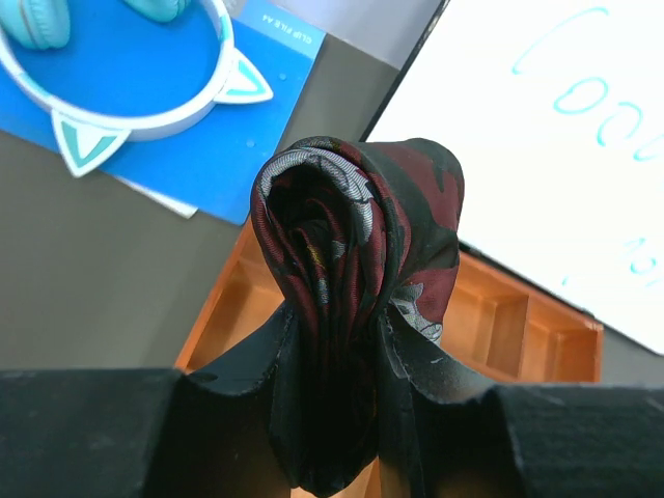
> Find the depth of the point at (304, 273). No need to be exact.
4 inches
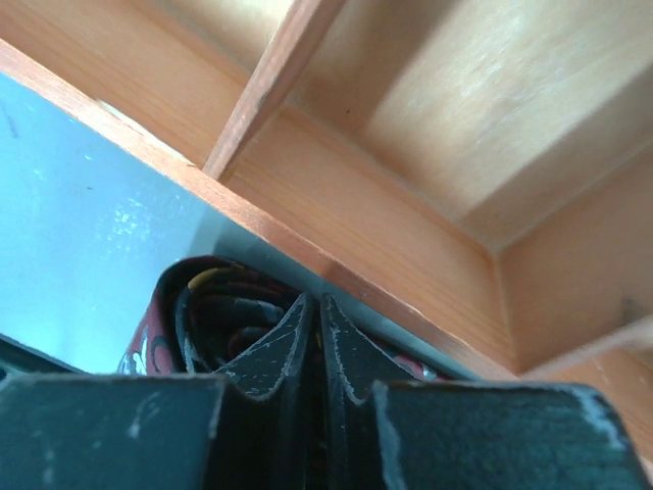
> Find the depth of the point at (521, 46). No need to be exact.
4 inches
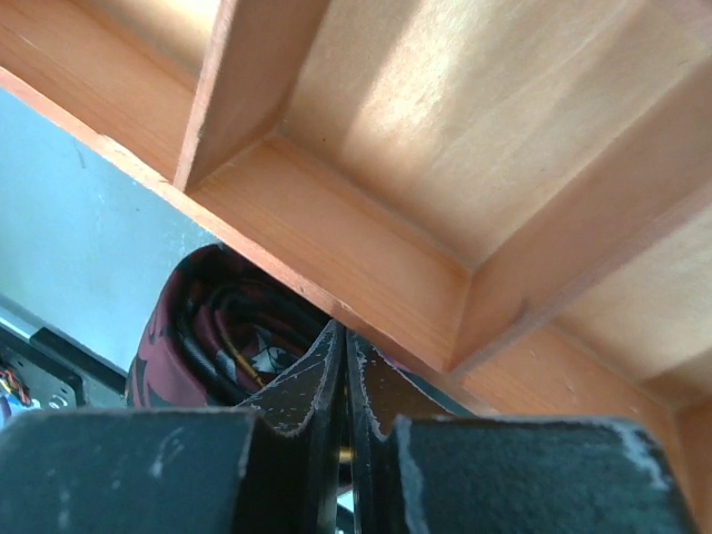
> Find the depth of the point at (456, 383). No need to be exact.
4 inches
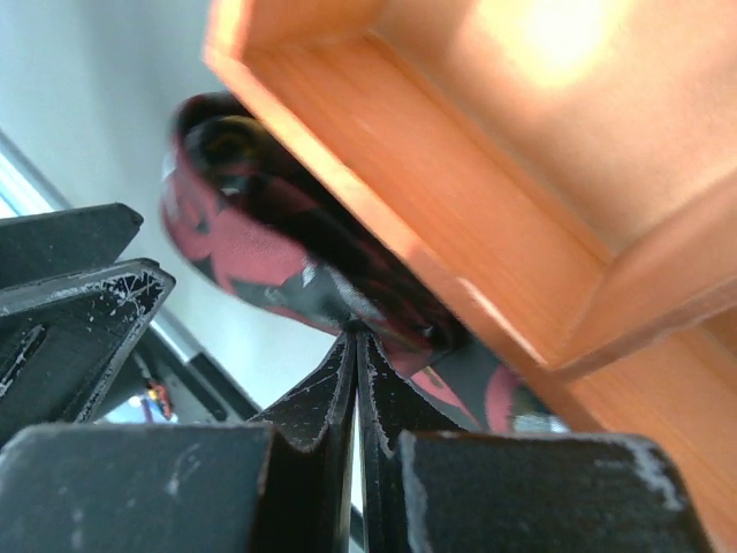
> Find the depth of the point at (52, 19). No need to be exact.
8 inches
